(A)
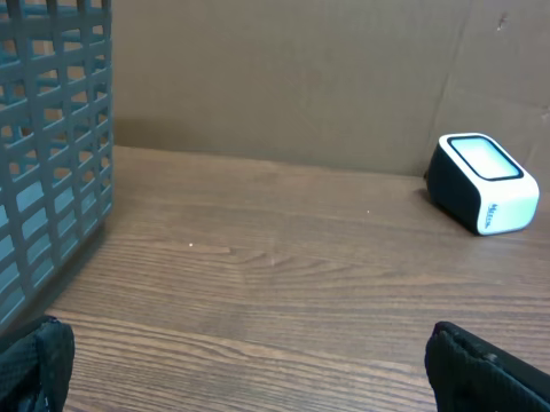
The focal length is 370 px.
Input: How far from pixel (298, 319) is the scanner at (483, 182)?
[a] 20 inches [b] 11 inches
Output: b
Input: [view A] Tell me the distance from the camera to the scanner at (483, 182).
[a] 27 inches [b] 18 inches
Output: b
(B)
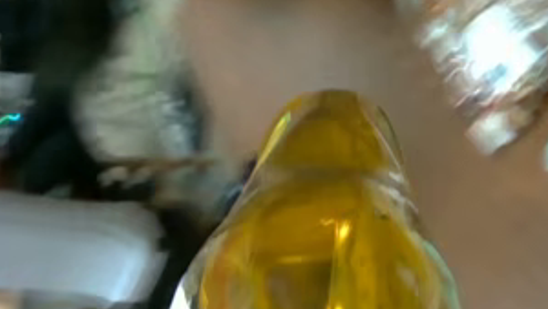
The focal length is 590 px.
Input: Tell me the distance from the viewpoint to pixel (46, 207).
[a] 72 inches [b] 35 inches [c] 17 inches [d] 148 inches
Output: c
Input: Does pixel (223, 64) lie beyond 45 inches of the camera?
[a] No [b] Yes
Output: a
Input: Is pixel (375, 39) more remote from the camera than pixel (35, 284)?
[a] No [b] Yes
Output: b
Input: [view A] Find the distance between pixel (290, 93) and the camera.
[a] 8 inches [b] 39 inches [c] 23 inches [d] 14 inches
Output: c
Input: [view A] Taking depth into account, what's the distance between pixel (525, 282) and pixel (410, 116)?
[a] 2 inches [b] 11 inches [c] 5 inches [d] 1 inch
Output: b
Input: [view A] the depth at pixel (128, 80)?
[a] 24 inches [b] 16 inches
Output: a
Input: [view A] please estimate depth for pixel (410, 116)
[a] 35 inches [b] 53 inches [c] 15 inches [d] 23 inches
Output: d
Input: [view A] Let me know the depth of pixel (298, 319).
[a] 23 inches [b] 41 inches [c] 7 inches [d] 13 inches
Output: d
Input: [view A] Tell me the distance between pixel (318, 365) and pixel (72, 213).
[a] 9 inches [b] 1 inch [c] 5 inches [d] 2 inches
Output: a
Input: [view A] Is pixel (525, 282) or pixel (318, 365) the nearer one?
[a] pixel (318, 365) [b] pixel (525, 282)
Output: a
